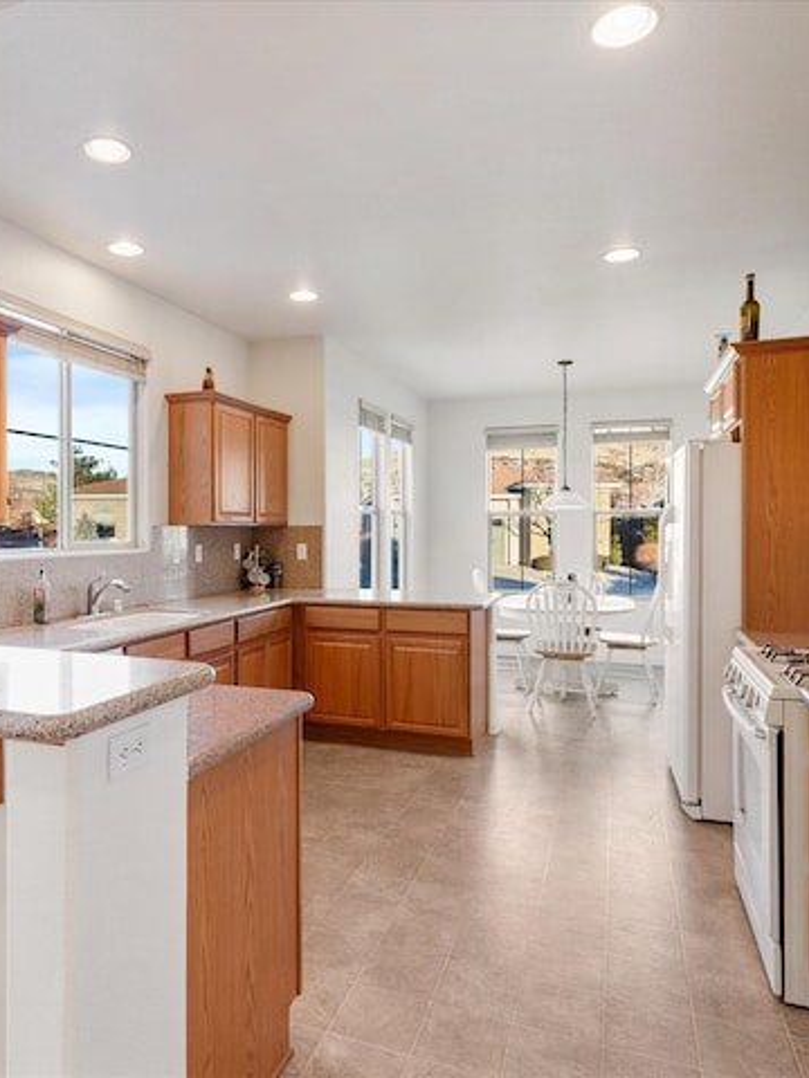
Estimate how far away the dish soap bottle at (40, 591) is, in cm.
350.0
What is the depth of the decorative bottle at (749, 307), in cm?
344.7
